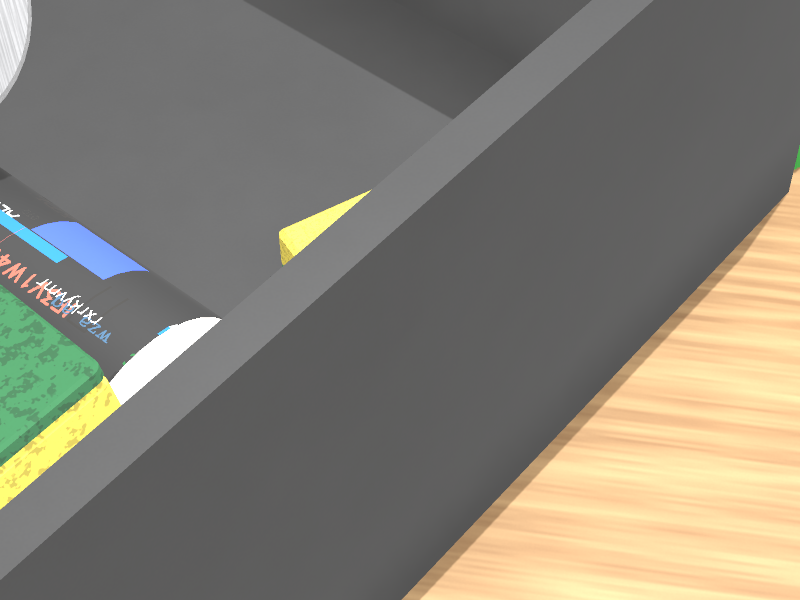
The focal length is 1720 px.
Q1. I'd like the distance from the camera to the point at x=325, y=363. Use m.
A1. about 0.409 meters

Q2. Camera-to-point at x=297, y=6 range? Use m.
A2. about 0.710 meters

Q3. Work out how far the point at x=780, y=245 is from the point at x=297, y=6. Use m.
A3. about 0.224 meters

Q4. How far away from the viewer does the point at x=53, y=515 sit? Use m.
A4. about 0.353 meters

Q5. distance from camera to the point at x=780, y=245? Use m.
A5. about 0.626 meters

